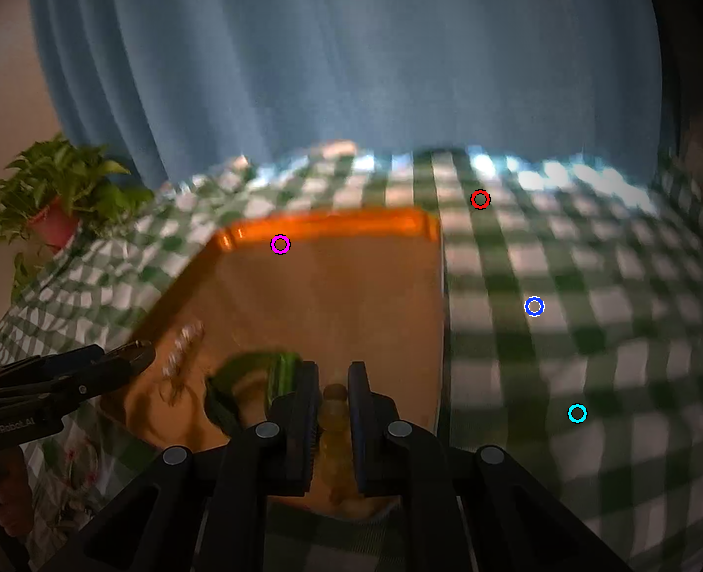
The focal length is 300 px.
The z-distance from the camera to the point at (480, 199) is 0.305 m.
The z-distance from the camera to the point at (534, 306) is 0.194 m.
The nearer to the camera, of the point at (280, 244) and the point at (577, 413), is the point at (577, 413).
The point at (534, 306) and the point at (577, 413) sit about 0.089 m from each other.
